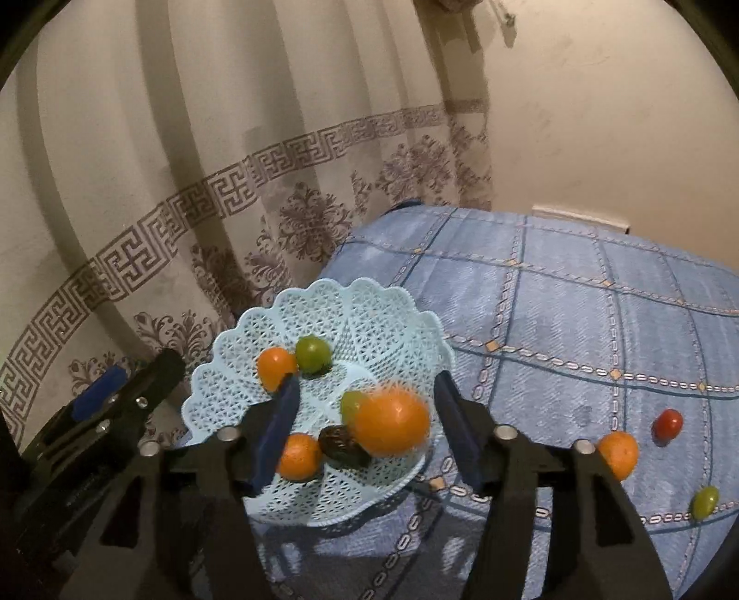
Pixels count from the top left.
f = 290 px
[INFO] measured distance the smaller orange located at column 275, row 363 to the green fruit located at column 311, row 351: 34 mm
[INFO] true width of the green fruit located at column 311, row 351: 32 mm
[INFO] the blue checked cloth camera range: 222 mm
